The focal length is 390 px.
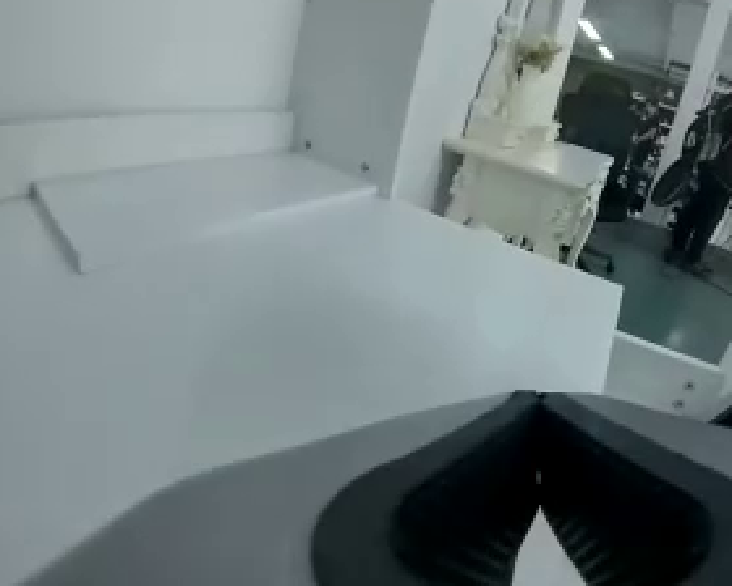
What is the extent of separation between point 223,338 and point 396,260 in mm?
203

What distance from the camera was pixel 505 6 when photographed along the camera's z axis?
103.5 cm

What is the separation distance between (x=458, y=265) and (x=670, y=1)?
4713 mm

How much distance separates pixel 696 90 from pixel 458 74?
3.331 metres

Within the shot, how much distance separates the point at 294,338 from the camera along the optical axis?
0.316 meters

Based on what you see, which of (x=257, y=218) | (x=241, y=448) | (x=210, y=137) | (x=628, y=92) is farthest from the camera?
(x=628, y=92)

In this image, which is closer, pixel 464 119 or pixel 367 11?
pixel 367 11

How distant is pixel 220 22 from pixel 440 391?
0.564 metres

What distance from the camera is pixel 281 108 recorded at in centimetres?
66.9

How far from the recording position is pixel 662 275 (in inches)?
99.91

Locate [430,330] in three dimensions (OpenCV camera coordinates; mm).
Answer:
(52, 33, 341)

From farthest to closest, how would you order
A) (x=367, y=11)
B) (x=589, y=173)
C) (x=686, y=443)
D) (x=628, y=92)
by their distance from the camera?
(x=628, y=92)
(x=589, y=173)
(x=367, y=11)
(x=686, y=443)

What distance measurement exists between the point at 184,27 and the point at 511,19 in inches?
41.70

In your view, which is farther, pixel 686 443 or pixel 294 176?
pixel 294 176

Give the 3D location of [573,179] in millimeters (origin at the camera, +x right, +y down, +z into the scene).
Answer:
(587, -323, 1001)

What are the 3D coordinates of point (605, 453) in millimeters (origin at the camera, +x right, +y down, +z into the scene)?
(45, 36, 70)

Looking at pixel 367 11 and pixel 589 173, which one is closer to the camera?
pixel 367 11

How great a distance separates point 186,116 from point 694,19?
4.657 m

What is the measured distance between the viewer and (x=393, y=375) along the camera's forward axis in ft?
0.955

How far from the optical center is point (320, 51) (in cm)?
60.1

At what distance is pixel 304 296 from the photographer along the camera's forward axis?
364mm

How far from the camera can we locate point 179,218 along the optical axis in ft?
1.392

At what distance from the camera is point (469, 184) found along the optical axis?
1.181 metres
